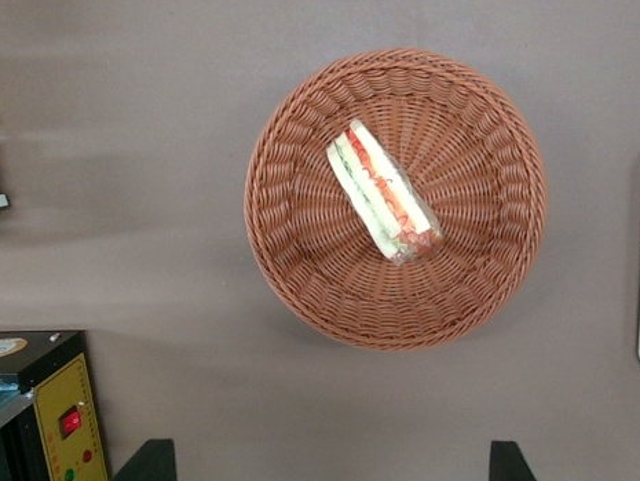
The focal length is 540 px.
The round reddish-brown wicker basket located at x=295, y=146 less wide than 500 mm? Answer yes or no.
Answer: yes
